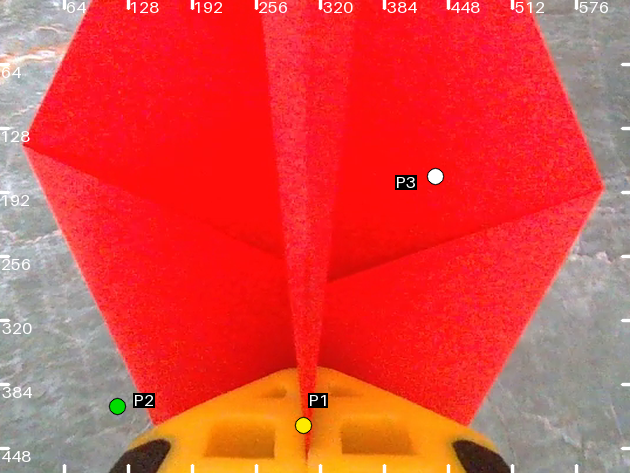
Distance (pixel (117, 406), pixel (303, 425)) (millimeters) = 81
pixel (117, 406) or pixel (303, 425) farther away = pixel (117, 406)
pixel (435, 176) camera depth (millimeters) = 98
